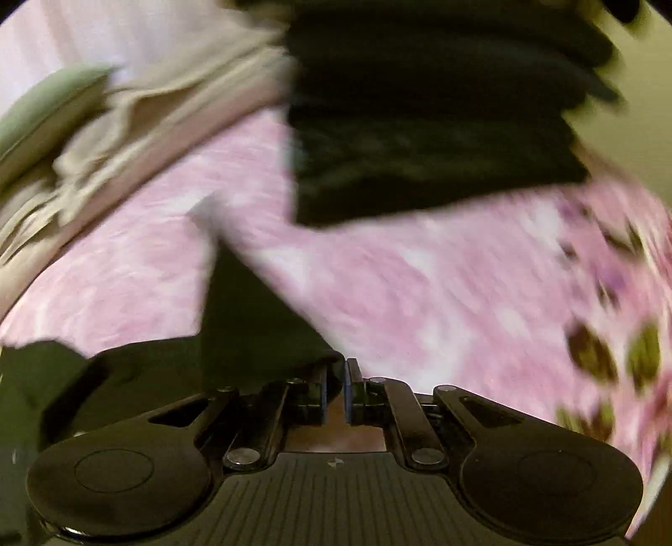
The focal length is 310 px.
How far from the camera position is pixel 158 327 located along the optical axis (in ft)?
0.845

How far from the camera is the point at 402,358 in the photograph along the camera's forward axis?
199mm

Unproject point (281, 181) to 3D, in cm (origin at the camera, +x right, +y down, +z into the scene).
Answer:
(-5.7, -12.7, 33.4)

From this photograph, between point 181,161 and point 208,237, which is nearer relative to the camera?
point 208,237

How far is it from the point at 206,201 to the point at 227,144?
0.473 ft

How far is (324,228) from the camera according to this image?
0.277m

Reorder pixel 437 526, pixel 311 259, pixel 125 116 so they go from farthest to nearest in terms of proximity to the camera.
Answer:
pixel 125 116 > pixel 311 259 > pixel 437 526

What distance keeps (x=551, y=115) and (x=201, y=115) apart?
511 mm

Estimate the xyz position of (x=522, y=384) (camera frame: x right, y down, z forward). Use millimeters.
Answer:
(125, 61, 168)

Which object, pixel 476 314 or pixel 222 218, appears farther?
pixel 222 218

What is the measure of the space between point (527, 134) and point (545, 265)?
16.6 cm

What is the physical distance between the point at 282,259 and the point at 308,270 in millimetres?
29

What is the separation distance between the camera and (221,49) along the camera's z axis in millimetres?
395

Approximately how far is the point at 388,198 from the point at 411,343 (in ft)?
0.454

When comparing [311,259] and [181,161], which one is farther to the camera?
[181,161]

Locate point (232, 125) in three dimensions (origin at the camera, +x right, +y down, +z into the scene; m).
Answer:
(-0.176, -0.294, 0.468)

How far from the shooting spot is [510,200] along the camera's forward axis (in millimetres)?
251

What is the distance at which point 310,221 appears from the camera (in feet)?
0.937

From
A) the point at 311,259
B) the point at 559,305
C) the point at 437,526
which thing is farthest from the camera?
the point at 311,259

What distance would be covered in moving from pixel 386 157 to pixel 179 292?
23.7 cm

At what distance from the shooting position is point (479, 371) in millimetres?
181

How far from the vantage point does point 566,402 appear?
0.151 meters

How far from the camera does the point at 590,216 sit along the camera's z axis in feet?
0.720
